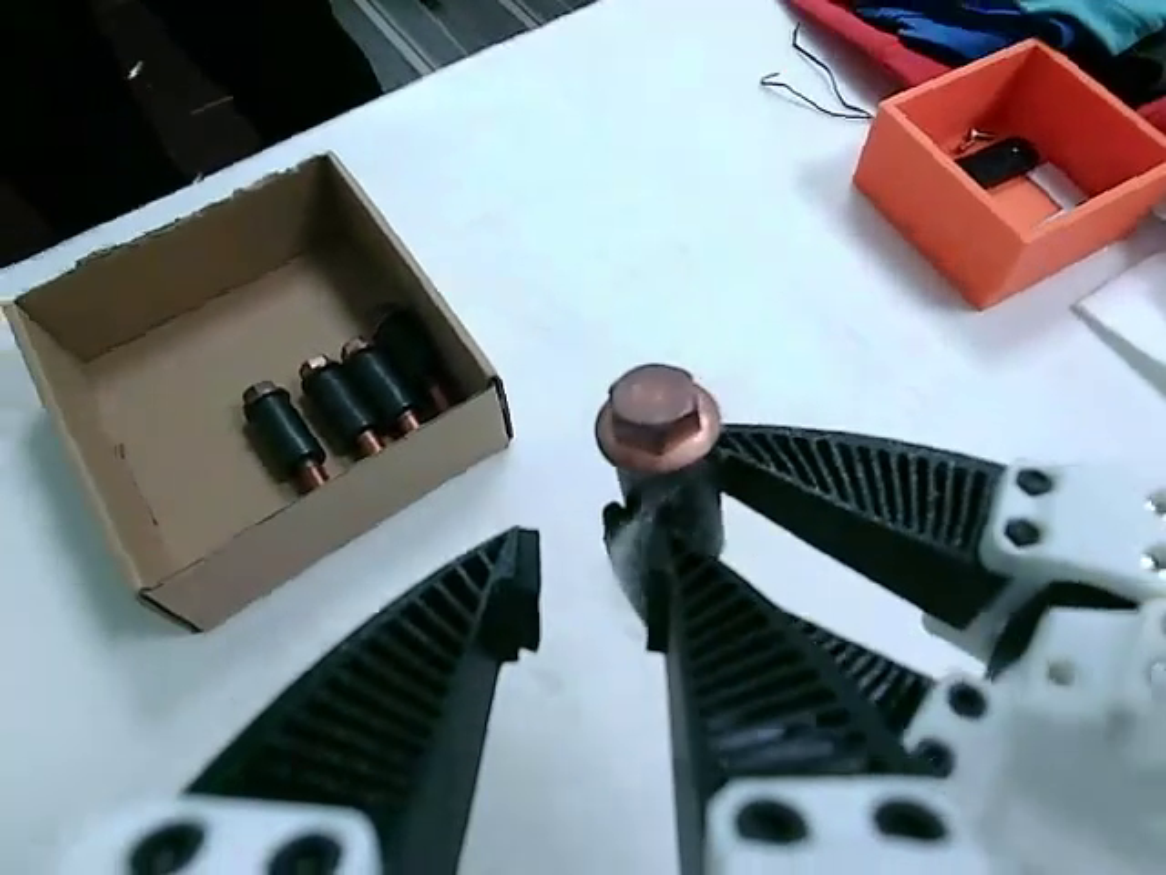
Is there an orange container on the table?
Yes, there is an orange container on the table.
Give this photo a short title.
Robot grippers handling a bolt
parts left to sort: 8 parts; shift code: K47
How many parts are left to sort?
8 parts
how wide would u say the box at 128,374 is
In centimetres, please.
15.5 centimetres
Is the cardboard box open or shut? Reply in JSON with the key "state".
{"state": "open"}
